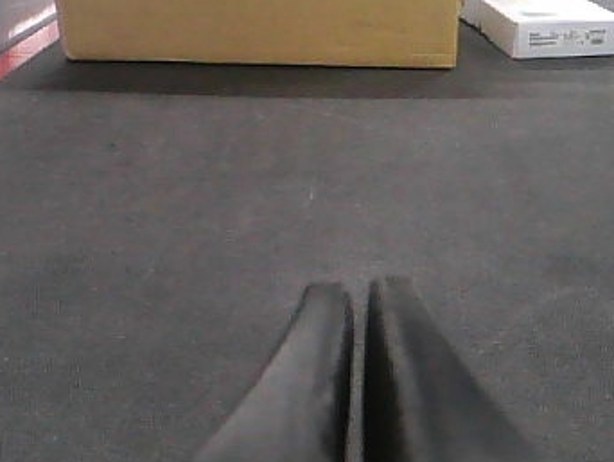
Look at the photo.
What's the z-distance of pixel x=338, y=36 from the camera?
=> 96.7 cm
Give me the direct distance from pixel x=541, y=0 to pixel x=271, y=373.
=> 110.4 cm
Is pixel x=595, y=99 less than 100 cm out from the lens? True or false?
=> true
